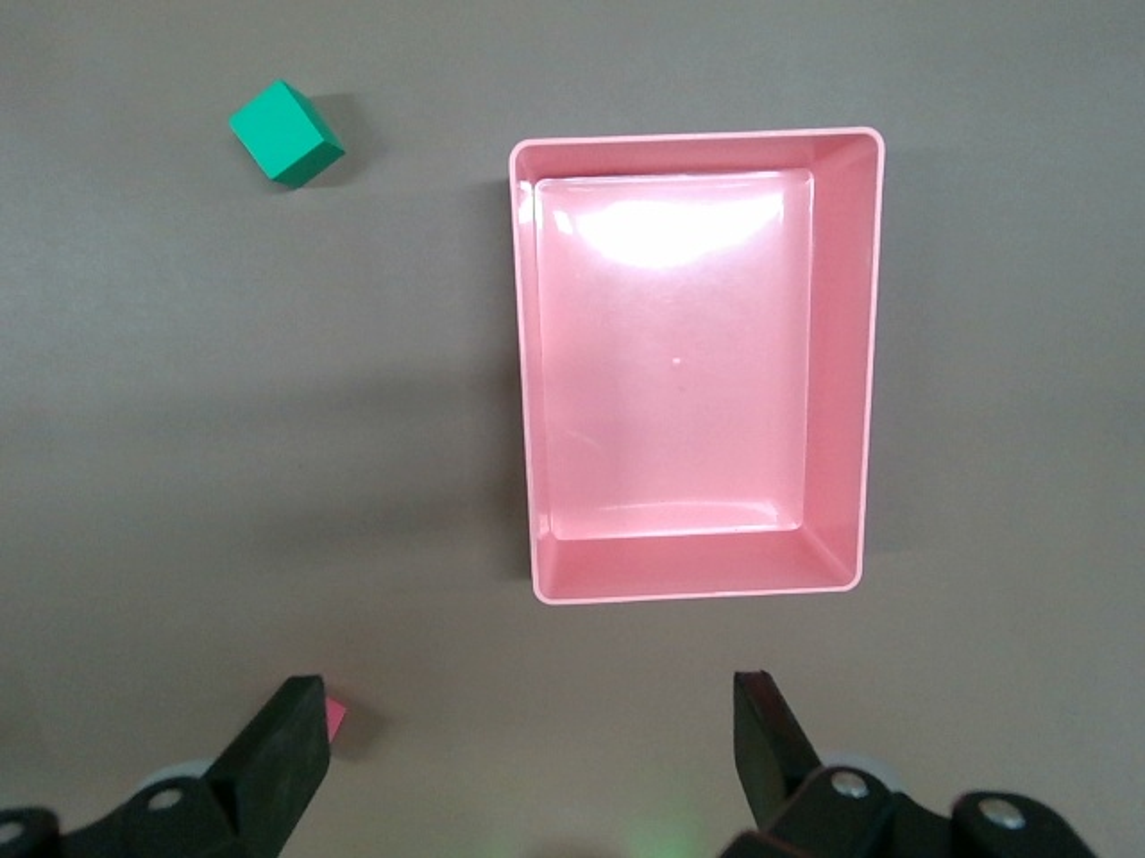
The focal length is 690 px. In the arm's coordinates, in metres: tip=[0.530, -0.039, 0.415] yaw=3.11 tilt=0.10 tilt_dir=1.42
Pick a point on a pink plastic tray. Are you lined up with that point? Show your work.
Pink plastic tray: at (698, 269)
Going straight down, the gripper lands at: (564, 397)
Gap right in the image ≈ 0.109 m
Gap up in the image ≈ 0.102 m
Image right, in the arm's axes = (cos(yaw), sin(yaw)) = (cos(3.11), sin(3.11)) = (-1.000, 0.032)
Image up, in the arm's axes = (-sin(yaw), cos(yaw)) = (-0.032, -1.000)
Move = gap right * image right + gap up * image up = 0.109 * (-1.000, 0.032) + 0.102 * (-0.032, -1.000) = (-0.112, -0.099) m
Goal = tip + move = (0.530, -0.039) + (-0.112, -0.099) = (0.418, -0.138) m
Distance to move = sqrt((-0.112)^2 + (-0.099)^2) = 0.149 m
Lined up (within 0.02 m)? 0.149 >= 0.02, so no
